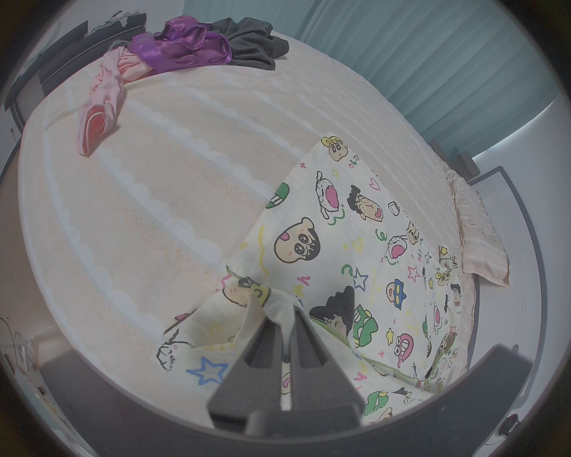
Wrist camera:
**Question:** Estimate the camera's range to the surface at [332, 242]. Measure in metres. A rough figure will do. Reply in plain English.
**Answer:** Its depth is about 0.16 meters.

**Question:** The surface at [216, 208] nearer to the lens than the surface at [313, 170]?
**Answer:** Yes.

**Question:** Given 0.3 meters, is the surface at [380, 272] nearer the camera than that?
**Answer:** Yes.

**Question:** Could you estimate how far the surface at [368, 240] is from the camera, in metres? A rough figure will do. Reply in plain English.
**Answer:** The surface at [368, 240] sits about 0.18 meters away.

**Question:** The surface at [274, 262] or the surface at [302, 166]: which one is farther away from the camera? Reply in plain English.
**Answer:** That's the surface at [302, 166].

